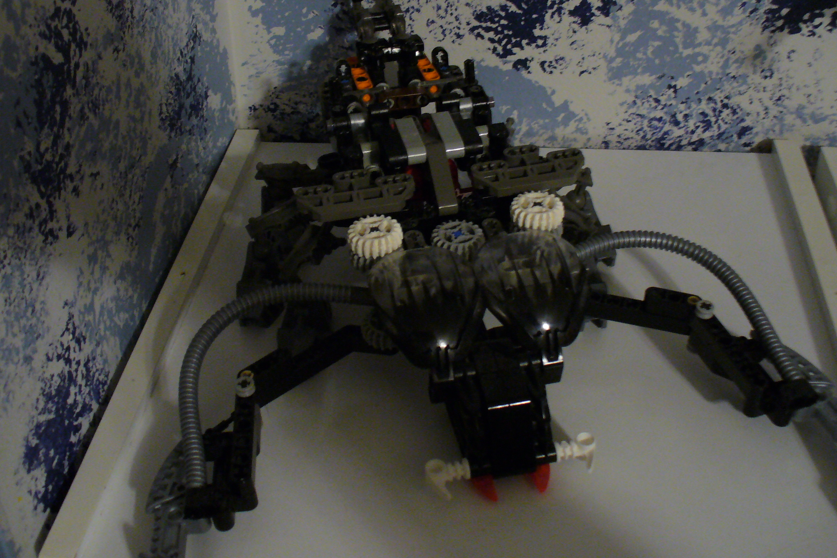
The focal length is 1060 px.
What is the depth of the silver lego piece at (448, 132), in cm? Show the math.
Edge pixels: (440, 112), (458, 157)
True span: about 2.1 cm
Span in the image = sqrt((458 - 440)^2 + (157 - 112)^2) = 48 px
Distance = focal length * true span / span in the image = 1060 * 2.1 / 48 = 46.4 cm
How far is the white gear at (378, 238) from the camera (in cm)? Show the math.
Edge pixels: (347, 238), (402, 238)
True span: about 2.2 cm
Span in the image = 402 - 347 = 55 px
Distance = focal length * true span / span in the image = 1060 * 2.2 / 55 = 42.4 cm
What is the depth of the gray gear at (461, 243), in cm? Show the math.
Edge pixels: (436, 226), (481, 247)
True span: about 2.0 cm
Span in the image = sqrt((481 - 436)^2 + (247 - 226)^2) = 50 px
Distance = focal length * true span / span in the image = 1060 * 2.0 / 50 = 42.4 cm
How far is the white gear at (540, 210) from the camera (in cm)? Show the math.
Edge pixels: (509, 212), (564, 212)
True span: about 2.2 cm
Span in the image = 564 - 509 = 55 px
Distance = focal length * true span / span in the image = 1060 * 2.2 / 55 = 42.4 cm
